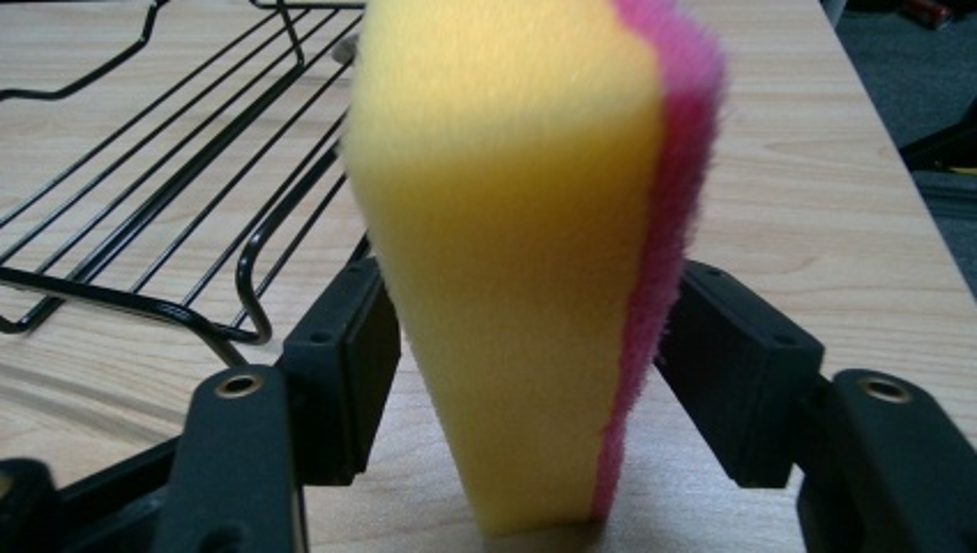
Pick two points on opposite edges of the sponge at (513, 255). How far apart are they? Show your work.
Physical span ≈ 3.1 cm
Opposite edges: (370, 231), (676, 283)
Span in pixels = sqrt((676 - 370)^2 + (283 - 231)^2) = 310 px
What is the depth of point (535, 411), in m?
0.071
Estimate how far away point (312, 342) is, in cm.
7.0
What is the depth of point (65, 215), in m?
0.221
